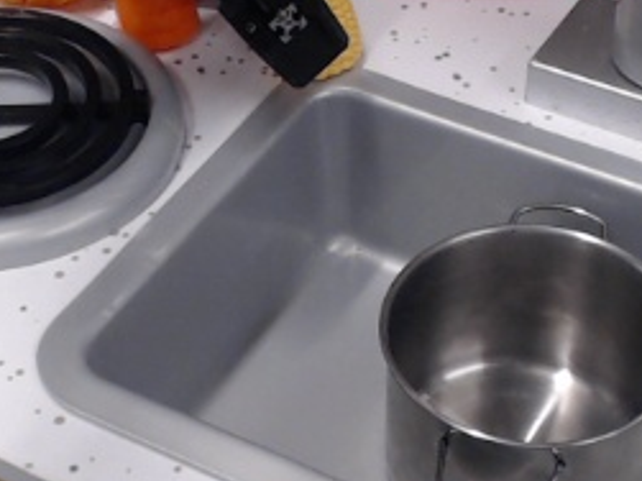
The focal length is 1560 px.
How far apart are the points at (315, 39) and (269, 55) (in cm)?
2.3
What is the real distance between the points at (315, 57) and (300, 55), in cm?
0.6
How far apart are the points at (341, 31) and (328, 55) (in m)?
0.013
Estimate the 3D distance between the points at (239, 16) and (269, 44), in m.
0.017
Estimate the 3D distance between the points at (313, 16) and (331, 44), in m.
0.015
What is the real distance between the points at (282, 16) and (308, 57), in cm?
3.8
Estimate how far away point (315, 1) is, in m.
0.513
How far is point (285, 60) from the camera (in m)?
0.524
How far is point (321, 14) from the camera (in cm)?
52.2
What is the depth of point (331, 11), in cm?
52.1
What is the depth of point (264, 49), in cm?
51.6
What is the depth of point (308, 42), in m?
0.533
